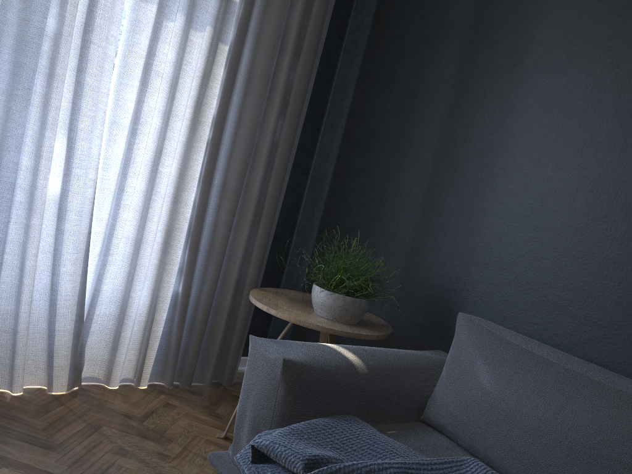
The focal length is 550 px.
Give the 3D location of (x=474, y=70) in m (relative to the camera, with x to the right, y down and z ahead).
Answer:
(0.66, -0.73, 2.27)

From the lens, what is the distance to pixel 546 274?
1898mm

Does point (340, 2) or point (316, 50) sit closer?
point (316, 50)

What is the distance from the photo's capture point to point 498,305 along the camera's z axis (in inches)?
79.7

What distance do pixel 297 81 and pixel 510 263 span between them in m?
1.32

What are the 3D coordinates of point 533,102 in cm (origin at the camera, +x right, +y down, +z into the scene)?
(81, -53, 204)

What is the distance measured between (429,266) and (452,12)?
1.13m

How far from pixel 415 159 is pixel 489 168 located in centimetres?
40

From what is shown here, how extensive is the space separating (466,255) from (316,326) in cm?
69

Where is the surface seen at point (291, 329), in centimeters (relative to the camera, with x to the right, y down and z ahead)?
(-13, 46, 298)

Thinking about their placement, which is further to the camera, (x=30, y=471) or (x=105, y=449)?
(x=105, y=449)

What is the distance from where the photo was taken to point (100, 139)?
86.1 inches

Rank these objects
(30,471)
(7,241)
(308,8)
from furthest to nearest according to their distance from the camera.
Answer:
(308,8) → (7,241) → (30,471)

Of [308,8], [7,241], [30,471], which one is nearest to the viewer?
[30,471]

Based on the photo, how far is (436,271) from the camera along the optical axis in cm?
227

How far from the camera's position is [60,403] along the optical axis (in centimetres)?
216

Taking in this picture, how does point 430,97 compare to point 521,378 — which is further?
point 430,97

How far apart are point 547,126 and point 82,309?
6.43 feet

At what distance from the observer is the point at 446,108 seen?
2.36m

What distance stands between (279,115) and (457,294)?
3.85 feet

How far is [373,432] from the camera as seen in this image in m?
1.49

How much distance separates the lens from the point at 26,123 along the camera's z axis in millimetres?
2006

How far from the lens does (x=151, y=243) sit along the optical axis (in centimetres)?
238
